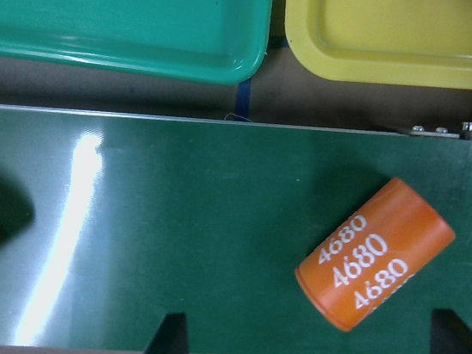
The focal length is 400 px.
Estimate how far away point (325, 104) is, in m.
0.296
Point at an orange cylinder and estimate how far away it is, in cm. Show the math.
Pixel: (396, 233)
Edge pixels: (316, 306), (428, 204)
Size in pixels = √((428 − 316)² + (306 − 204)²) = 151 px
Actual size ≈ 8.1 cm
Depth = focal length × actual size ÷ size in pixels = 400 × 8.1 ÷ 151 = 21.5 cm
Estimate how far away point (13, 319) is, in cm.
24.3
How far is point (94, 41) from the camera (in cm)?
27.8
